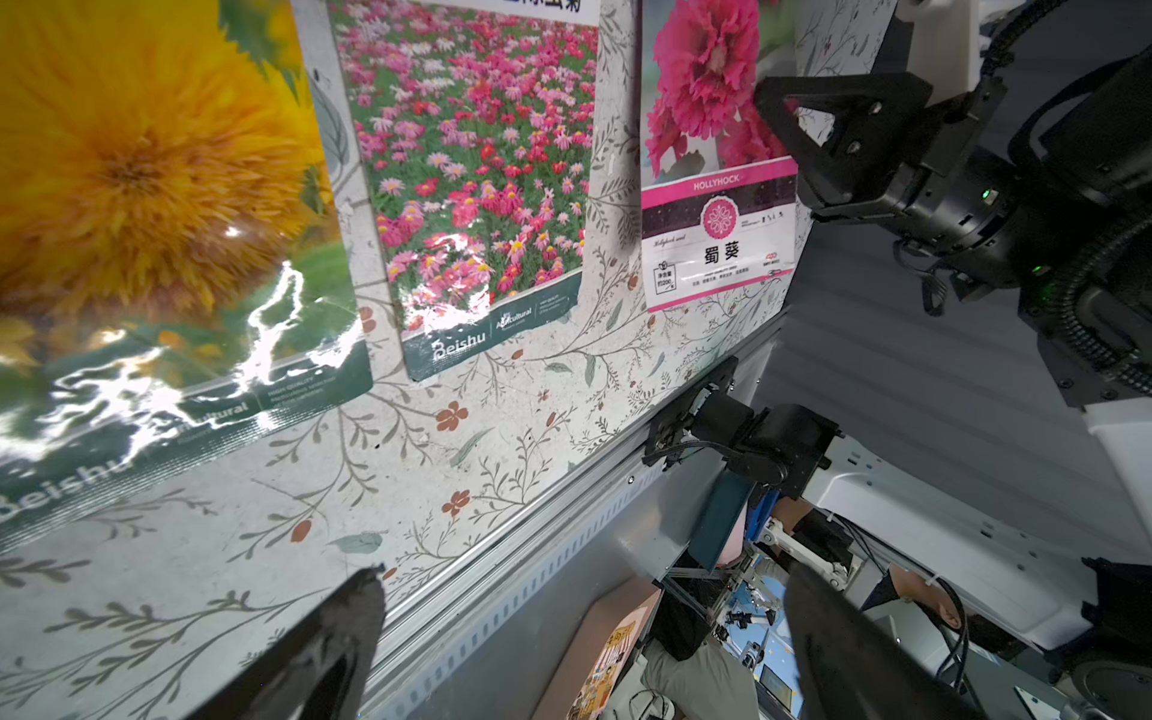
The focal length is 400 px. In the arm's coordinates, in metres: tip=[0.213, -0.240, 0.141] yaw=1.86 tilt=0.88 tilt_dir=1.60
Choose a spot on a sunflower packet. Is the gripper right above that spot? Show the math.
Sunflower packet: at (182, 336)
Spot straight below the gripper: (342, 367)
Error right in the image ≈ -0.035 m
Error up in the image ≈ 0.030 m
Image right, in the arm's axes = (cos(yaw), sin(yaw)) = (cos(1.86), sin(1.86)) = (-0.285, 0.958)
Image up, in the arm's axes = (-sin(yaw), cos(yaw)) = (-0.958, -0.285)
Move = error right × image right + error up × image up = -0.035 × (-0.285, 0.958) + 0.030 × (-0.958, -0.285) = (-0.019, -0.042) m
Goal = tip + move = (0.213, -0.240) + (-0.019, -0.042) = (0.194, -0.282) m
Distance to move = √((-0.019)² + (-0.042)²) = 0.046 m
Lined up (within 0.02 m)? 0.046 ≥ 0.02, so no
